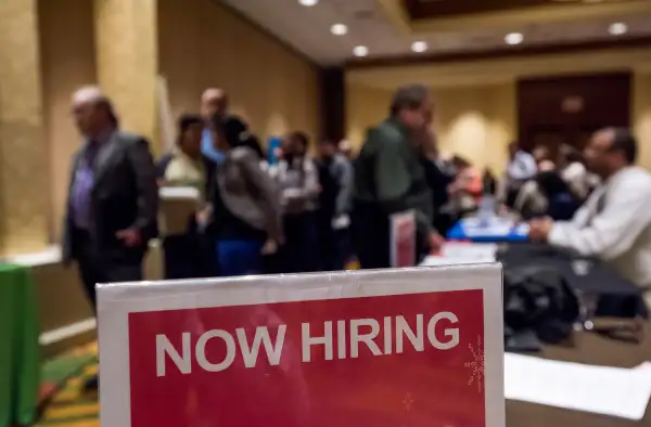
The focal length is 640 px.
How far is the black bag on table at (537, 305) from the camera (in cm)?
129.1
